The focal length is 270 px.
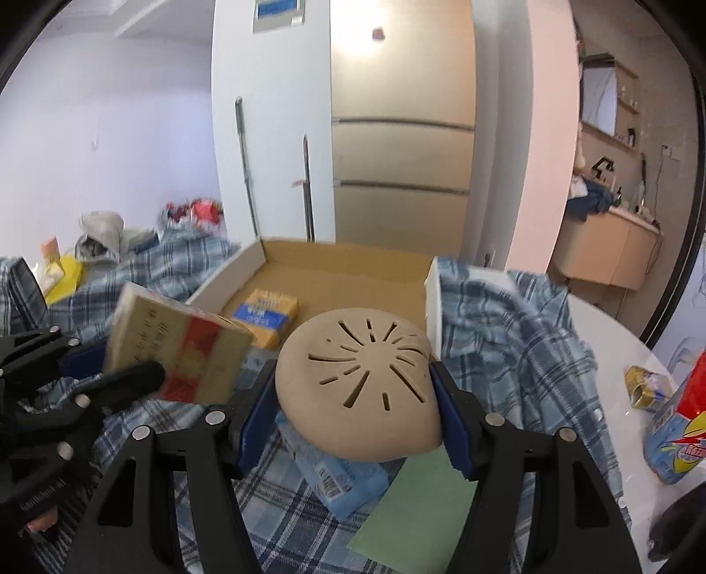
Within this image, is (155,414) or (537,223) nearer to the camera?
(155,414)

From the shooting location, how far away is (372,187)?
960 millimetres

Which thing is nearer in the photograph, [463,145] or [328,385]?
[328,385]

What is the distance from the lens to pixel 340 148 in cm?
89.7

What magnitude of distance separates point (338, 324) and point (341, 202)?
976 millimetres

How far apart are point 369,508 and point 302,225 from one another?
5.466 feet

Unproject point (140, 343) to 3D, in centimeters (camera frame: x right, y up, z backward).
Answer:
(-10.1, -2.3, -9.9)

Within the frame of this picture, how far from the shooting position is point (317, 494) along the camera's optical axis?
13.0 centimetres

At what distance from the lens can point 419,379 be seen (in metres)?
0.10

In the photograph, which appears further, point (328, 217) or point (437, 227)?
point (328, 217)

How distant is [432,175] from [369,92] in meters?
0.38

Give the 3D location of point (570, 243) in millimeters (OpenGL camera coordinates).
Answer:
(1044, 248, -970)

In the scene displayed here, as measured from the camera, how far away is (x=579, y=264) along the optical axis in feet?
3.24

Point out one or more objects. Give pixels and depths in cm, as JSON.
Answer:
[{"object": "blue packet", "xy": [340, 479], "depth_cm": 13.2}]

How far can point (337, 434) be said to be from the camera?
7.9cm

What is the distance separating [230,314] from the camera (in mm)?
287

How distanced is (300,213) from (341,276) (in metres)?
1.39

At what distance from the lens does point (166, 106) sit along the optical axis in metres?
1.85
